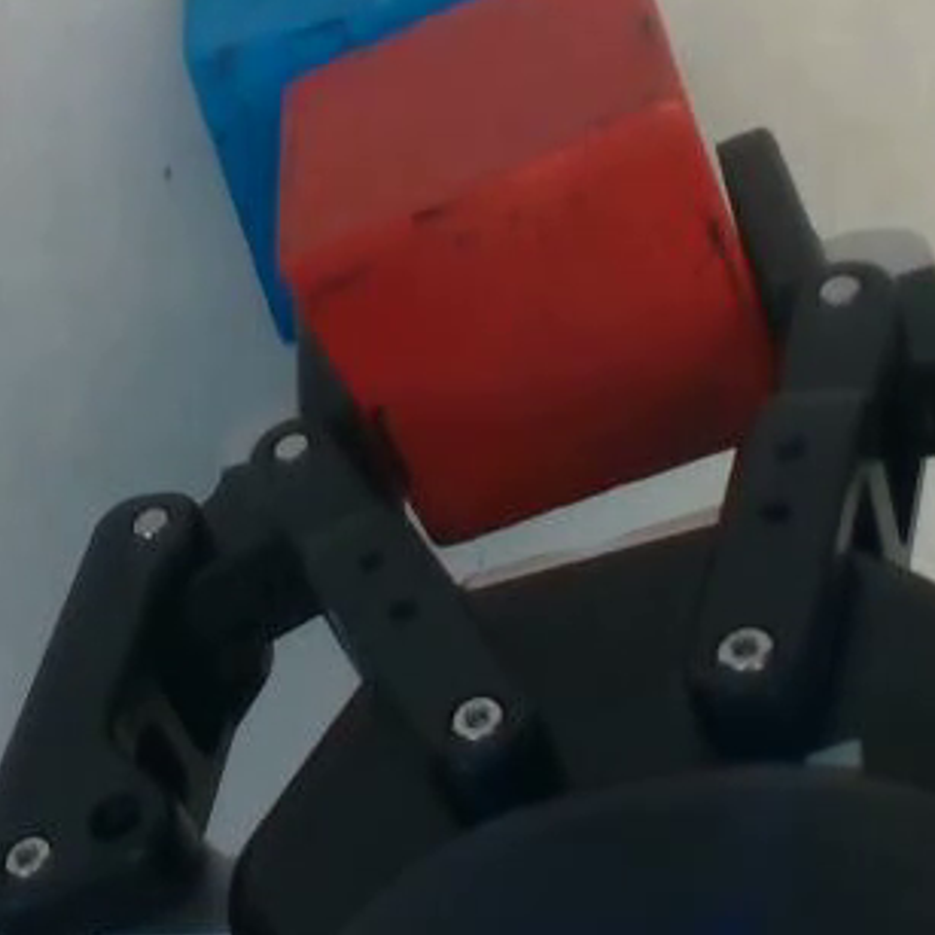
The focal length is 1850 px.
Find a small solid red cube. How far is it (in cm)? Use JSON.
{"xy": [516, 266], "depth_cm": 19.0}
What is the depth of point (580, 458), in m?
0.206
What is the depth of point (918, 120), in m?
0.320
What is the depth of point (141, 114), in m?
0.313
